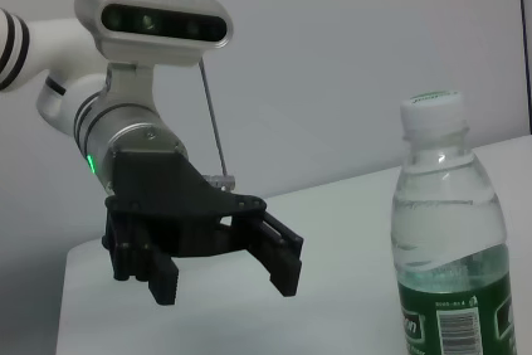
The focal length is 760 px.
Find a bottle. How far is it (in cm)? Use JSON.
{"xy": [457, 306], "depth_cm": 39.6}
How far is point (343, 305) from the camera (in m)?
0.60
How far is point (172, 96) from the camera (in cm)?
86.3
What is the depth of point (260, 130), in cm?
90.2
